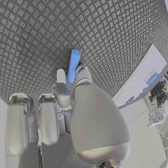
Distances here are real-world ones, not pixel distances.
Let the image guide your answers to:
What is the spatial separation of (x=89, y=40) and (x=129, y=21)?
0.259 ft

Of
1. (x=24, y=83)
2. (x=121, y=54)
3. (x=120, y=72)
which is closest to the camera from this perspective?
(x=24, y=83)

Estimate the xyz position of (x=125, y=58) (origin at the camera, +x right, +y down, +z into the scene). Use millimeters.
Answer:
(103, -51, 157)

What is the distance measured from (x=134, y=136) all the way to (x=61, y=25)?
148.5 cm

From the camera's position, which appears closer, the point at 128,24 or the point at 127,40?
the point at 128,24

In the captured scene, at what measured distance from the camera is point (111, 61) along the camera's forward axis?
5.96 inches

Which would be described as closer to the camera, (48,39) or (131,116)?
(48,39)

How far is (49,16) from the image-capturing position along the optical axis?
64mm

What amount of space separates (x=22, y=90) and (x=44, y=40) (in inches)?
3.94

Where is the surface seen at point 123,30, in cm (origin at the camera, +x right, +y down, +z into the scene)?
(6.9, -7.6, 10.4)

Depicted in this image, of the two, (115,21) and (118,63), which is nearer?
(115,21)

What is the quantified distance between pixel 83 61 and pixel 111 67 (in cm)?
7.8

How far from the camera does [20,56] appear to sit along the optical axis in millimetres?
76

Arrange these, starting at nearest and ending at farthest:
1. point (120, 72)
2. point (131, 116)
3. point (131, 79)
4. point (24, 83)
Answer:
point (24, 83) < point (120, 72) < point (131, 79) < point (131, 116)

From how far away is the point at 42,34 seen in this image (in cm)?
7.5

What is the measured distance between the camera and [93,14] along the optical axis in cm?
7.9

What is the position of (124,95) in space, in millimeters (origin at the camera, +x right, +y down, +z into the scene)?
(216, 44, 344)

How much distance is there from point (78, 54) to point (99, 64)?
0.06 metres

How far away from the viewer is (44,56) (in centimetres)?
9.5

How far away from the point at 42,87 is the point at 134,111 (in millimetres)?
1456

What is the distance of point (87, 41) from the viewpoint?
0.341ft

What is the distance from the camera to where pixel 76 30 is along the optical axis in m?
0.09

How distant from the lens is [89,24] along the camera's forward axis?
0.09 m
